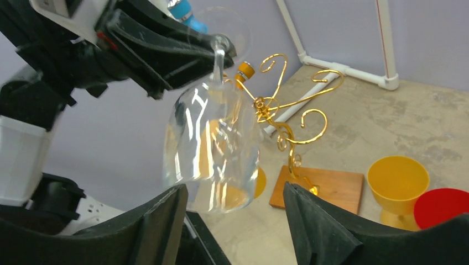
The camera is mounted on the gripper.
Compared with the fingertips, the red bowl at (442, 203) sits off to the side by 293mm to the right.
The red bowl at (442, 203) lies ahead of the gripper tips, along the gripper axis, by 79mm.
